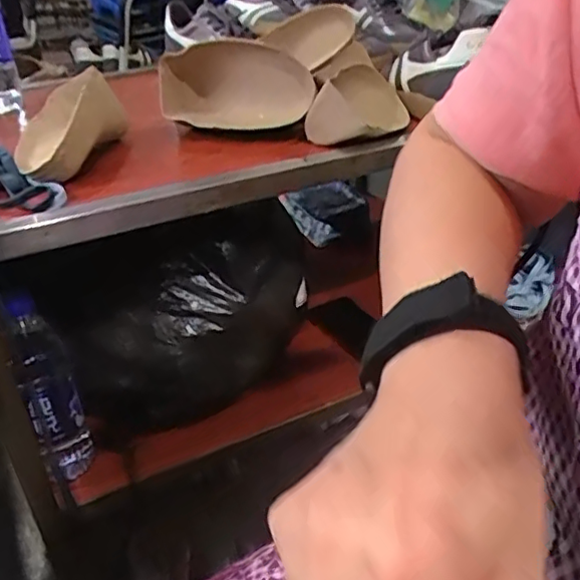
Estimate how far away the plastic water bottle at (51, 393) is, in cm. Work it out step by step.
Endpoints: (17, 292), (74, 481)
True size ≈ 21.0 cm
Size in the image = sqrt((74 - 17)^2 + (481 - 292)^2) = 197 px
Focal length ≈ 600 px
Distance from the camera = focal length * true size / size in the image = 600 * 21.0 / 197 = 64.0 cm
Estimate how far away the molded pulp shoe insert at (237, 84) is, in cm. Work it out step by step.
Endpoints: (159, 84), (315, 85)
True size ≈ 17.5 cm
Size in the image = sqrt((315 - 159)^2 + (85 - 84)^2) = 156 px
Distance from the camera = focal length * true size / size in the image = 600 * 17.5 / 156 = 67.3 cm
